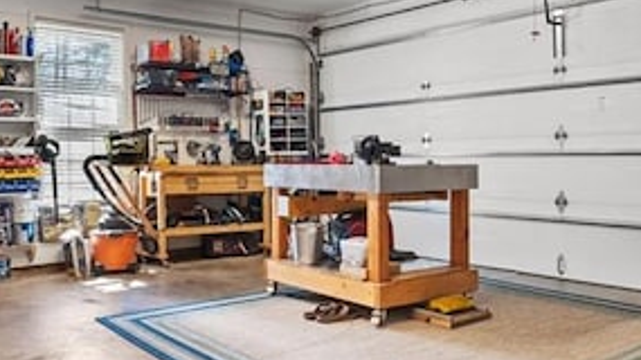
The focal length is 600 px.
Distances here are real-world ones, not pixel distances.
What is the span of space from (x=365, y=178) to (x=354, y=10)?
14.4 ft

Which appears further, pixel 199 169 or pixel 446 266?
pixel 199 169

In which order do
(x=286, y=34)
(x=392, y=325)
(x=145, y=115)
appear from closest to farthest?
(x=392, y=325) → (x=145, y=115) → (x=286, y=34)

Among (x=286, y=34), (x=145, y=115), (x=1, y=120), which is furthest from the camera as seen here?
(x=286, y=34)

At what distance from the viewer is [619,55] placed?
5558 mm

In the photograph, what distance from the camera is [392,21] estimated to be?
23.7 feet

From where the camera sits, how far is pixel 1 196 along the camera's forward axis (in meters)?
5.29

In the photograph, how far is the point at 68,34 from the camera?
6.00 m

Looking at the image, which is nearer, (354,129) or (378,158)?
(378,158)

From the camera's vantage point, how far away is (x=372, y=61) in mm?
7452

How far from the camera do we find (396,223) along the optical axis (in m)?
7.23

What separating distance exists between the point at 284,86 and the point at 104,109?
2.54m

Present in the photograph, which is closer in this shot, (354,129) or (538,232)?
(538,232)

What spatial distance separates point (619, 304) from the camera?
15.9 ft

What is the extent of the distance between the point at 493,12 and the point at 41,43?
456cm

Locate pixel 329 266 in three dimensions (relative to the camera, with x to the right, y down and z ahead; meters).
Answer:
(0.02, 0.61, 4.42)

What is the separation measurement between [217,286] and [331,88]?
12.3ft

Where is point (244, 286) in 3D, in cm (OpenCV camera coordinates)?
(-67, 89, 503)

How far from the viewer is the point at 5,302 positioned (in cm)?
426

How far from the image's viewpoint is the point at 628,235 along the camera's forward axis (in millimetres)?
5524

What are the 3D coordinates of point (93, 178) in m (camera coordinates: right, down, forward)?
(-2.39, -0.01, 5.98)

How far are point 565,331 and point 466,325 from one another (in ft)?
1.81

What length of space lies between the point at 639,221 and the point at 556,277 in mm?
838
